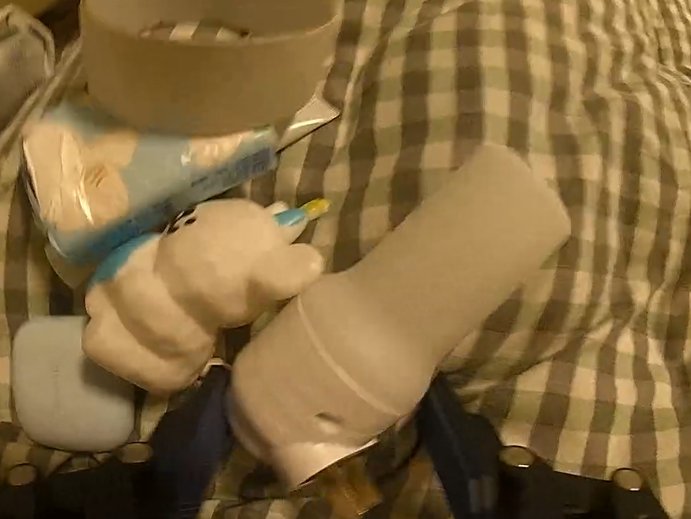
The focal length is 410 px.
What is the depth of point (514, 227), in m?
0.087
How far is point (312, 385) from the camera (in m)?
0.090
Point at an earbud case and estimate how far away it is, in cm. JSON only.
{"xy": [67, 388], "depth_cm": 12.5}
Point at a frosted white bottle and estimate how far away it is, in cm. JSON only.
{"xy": [392, 316], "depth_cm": 9.3}
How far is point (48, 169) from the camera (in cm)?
11.1
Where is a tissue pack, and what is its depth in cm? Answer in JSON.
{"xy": [143, 178], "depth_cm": 11.8}
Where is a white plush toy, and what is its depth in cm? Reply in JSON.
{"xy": [189, 296], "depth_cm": 11.1}
